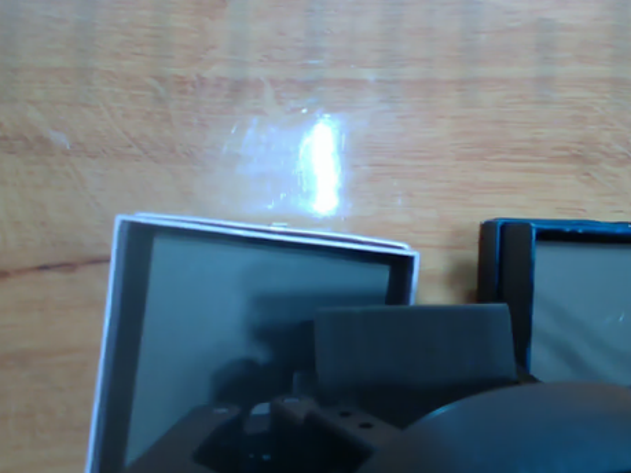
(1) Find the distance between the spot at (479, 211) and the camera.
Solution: 37.4 cm
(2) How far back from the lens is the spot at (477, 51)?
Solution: 37.3 cm
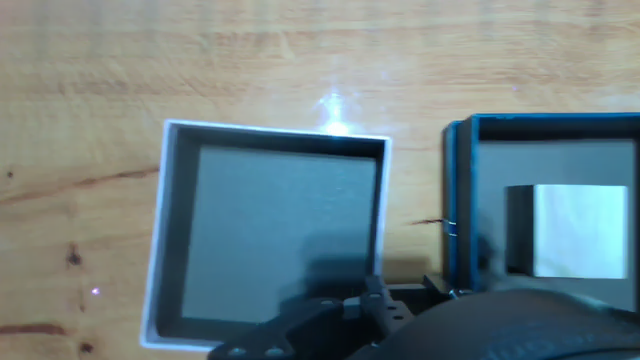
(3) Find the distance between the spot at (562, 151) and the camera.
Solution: 35.6 cm
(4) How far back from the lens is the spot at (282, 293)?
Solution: 35.7 cm
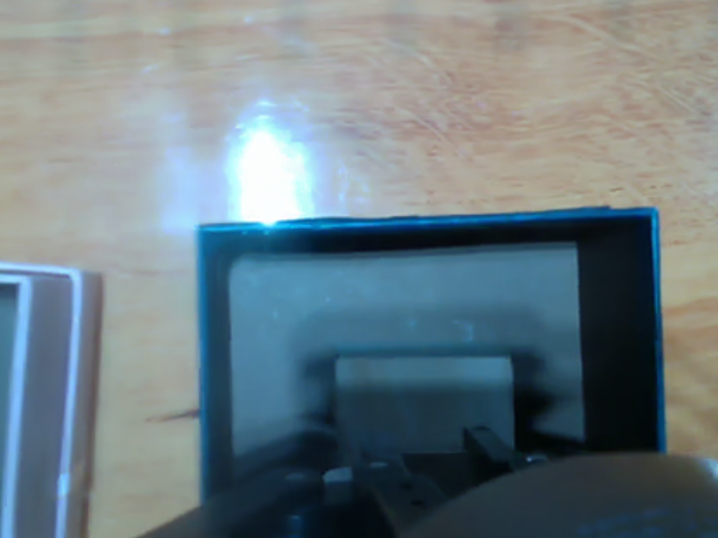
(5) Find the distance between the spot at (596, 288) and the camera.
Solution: 30.9 cm
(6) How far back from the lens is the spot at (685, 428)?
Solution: 33.8 cm
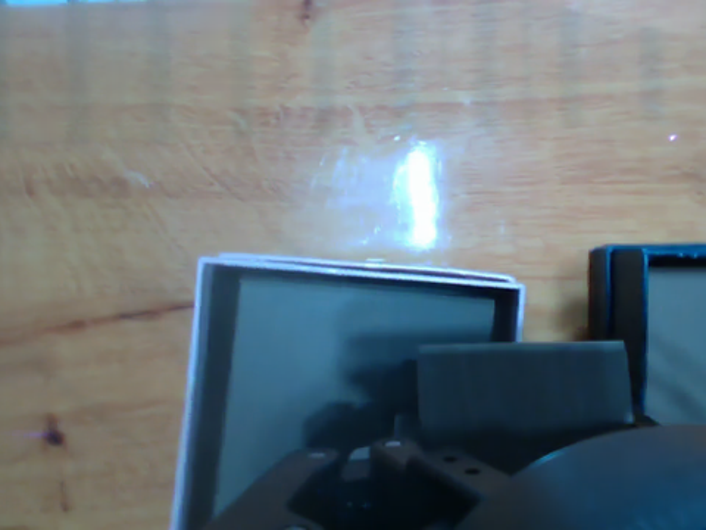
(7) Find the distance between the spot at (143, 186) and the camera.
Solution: 37.8 cm
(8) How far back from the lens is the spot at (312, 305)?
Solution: 36.6 cm
